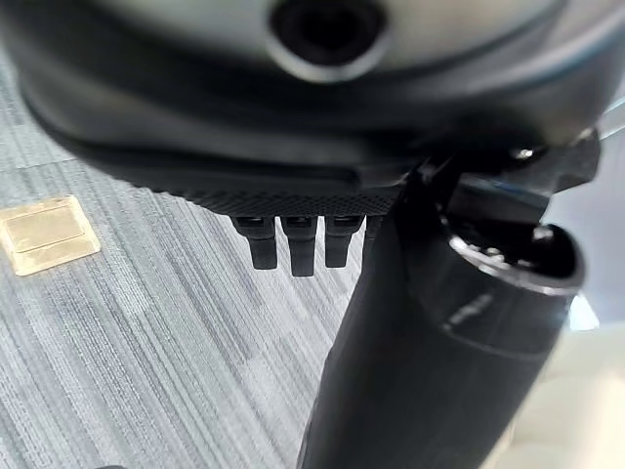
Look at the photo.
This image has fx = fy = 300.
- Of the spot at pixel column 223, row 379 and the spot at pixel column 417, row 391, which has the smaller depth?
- It looks like the spot at pixel column 417, row 391 is nearer.
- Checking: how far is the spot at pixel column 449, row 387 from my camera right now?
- It's about 7.4 cm away.
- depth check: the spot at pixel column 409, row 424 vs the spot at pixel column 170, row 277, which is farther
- The spot at pixel column 170, row 277, by depth.
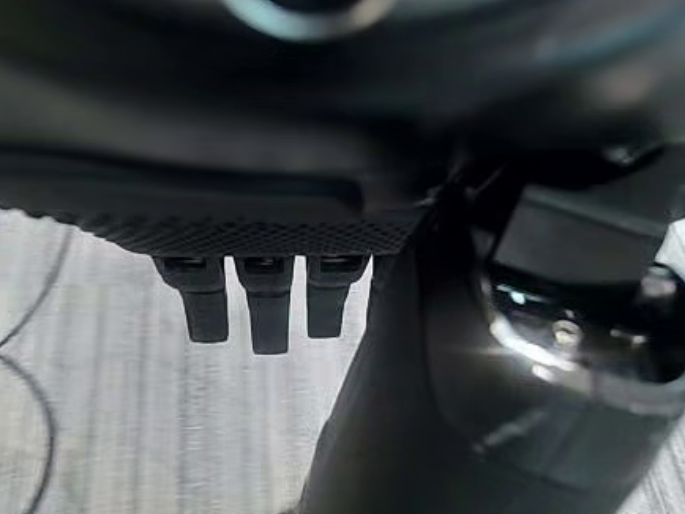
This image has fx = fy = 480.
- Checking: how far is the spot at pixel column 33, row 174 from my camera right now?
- It's about 6.4 cm away.
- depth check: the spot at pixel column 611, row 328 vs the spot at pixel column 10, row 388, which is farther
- The spot at pixel column 10, row 388, by depth.
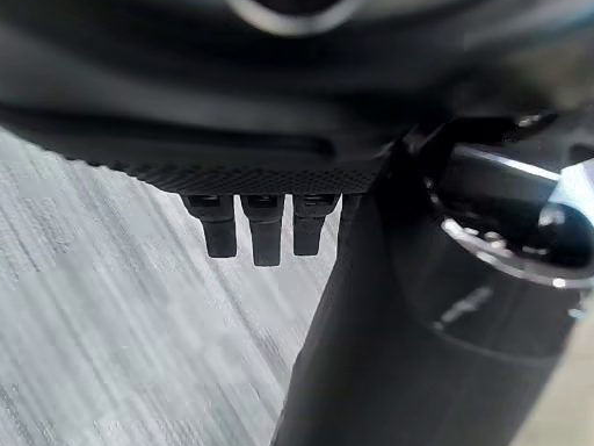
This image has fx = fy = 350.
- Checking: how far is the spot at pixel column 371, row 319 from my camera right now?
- It's about 8.1 cm away.
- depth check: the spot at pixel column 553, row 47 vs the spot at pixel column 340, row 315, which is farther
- The spot at pixel column 340, row 315, by depth.
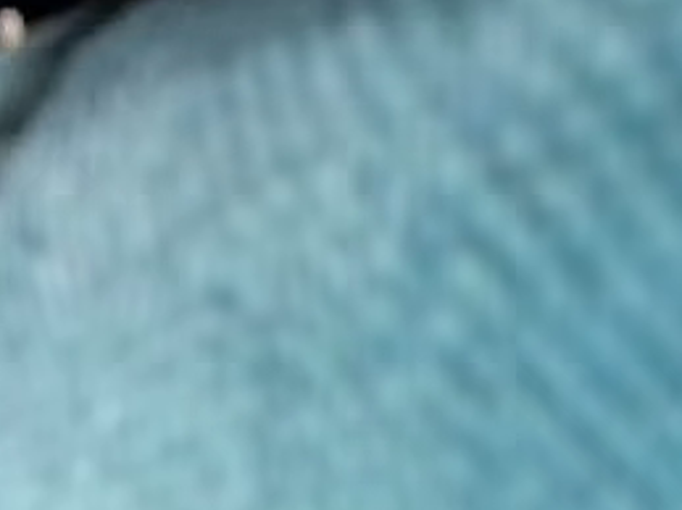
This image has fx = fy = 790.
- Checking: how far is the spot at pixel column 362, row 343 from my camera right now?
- It's about 6.2 cm away.
